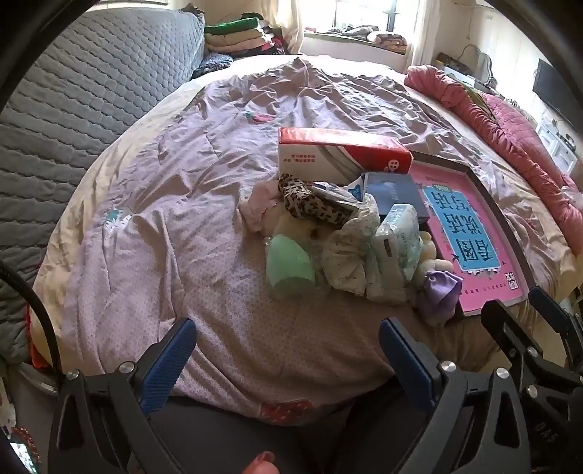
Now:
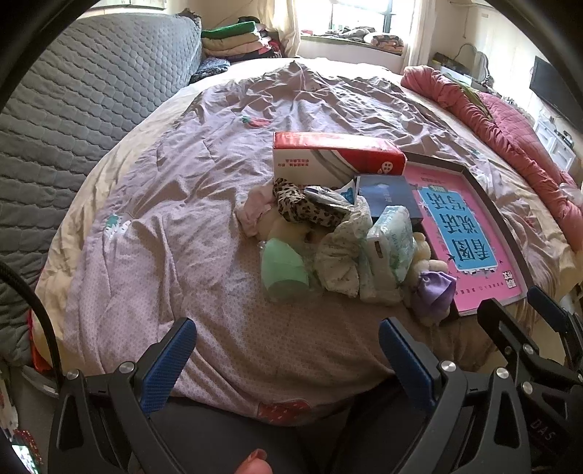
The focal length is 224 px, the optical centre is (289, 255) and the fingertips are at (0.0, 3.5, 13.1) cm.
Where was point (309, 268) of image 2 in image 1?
[315, 266]
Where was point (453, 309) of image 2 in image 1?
[458, 309]
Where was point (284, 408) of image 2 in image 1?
[287, 409]
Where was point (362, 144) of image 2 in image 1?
[369, 141]
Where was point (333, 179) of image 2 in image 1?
[339, 176]
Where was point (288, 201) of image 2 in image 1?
[295, 197]
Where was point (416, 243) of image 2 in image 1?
[423, 242]
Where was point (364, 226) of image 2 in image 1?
[372, 224]
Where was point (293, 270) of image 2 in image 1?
[300, 267]
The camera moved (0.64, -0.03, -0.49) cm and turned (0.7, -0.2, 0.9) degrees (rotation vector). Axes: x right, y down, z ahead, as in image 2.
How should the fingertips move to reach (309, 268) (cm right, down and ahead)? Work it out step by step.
In image 1: (315, 266)
Lens distortion: small
With the camera's turn undone = (315, 266) rotated by (-0.7, 0.2, -0.9) degrees = (316, 268)
Shift in x = 316 - 309 = 7 px, too small to triangulate
Depth: about 20.3 cm
Right of the camera = (x - centre x) * depth / focal length = (309 - 289) * 20.3 / 224 = 1.8 cm
Down from the camera = (y - centre y) * depth / focal length = (268 - 255) * 20.3 / 224 = 1.2 cm
From the fingertips = (right, down, depth) - fingertips = (1.8, 1.2, 20.3) - (0.0, 3.5, 13.1) = (1.8, -2.3, 7.2) cm
Between the fingers? no
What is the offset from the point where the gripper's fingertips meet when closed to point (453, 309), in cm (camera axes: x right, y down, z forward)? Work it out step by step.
In image 1: (458, 309)
Lens distortion: too large to triangulate
Depth: about 17.9 cm
Right of the camera: about 16.8 cm
Down from the camera: about 5.5 cm
From the fingertips = (right, down, depth) - fingertips = (16.8, 5.5, 17.9) - (0.0, 3.5, 13.1) = (16.8, 2.0, 4.8) cm
Between the fingers? no
